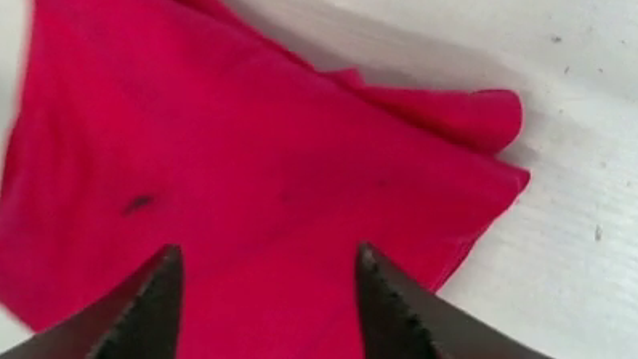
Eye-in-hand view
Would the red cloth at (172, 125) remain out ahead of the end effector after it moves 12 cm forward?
no

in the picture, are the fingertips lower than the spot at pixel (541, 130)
Yes.

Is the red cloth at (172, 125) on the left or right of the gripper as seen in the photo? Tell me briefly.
From what I can see, left.

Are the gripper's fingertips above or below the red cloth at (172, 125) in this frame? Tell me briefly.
The gripper's fingertips appear below the red cloth at (172, 125) in the frame.

